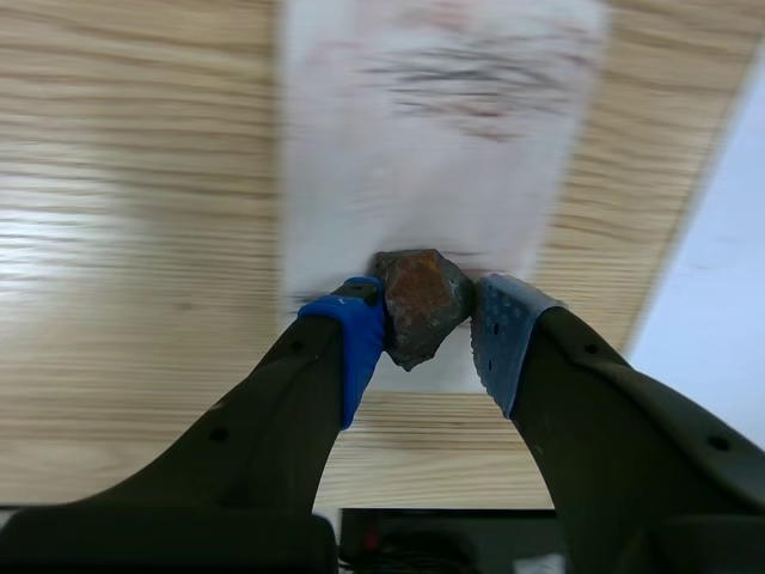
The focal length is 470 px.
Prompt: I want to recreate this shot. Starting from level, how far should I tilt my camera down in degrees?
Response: 59

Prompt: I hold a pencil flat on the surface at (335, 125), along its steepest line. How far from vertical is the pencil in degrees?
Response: 80

